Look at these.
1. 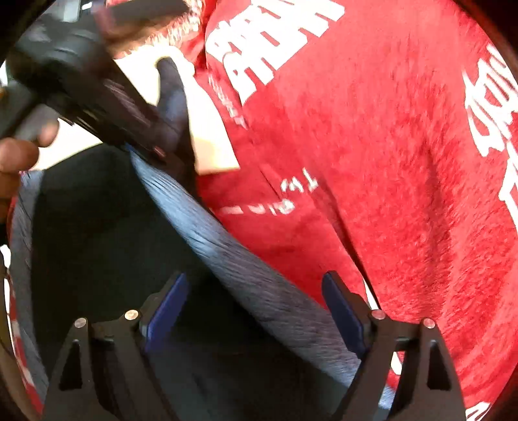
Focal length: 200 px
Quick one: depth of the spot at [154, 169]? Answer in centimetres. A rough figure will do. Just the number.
13
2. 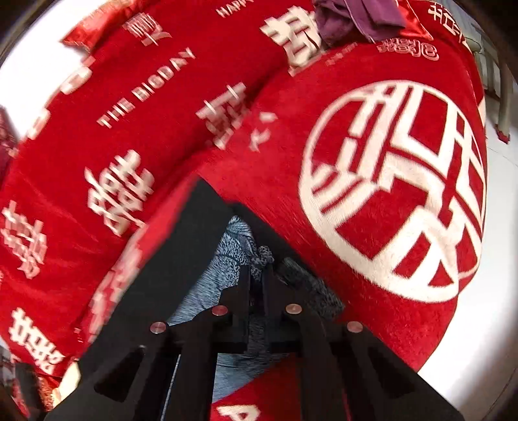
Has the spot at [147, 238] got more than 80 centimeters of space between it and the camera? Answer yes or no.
No
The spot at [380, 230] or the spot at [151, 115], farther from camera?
spot at [151, 115]
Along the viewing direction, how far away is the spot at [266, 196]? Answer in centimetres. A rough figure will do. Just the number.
22
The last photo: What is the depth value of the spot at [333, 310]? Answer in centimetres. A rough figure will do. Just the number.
12
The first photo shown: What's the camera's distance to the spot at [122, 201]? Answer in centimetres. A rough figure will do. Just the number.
18
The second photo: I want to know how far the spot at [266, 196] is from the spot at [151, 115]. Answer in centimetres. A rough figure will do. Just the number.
36
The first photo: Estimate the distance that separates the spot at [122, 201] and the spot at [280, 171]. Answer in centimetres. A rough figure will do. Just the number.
23
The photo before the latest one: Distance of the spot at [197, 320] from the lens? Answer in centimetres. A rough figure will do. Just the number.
15
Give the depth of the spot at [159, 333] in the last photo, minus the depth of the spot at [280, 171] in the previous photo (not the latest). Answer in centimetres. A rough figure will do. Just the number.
-24
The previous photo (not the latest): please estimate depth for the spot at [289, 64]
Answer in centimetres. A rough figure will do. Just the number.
25
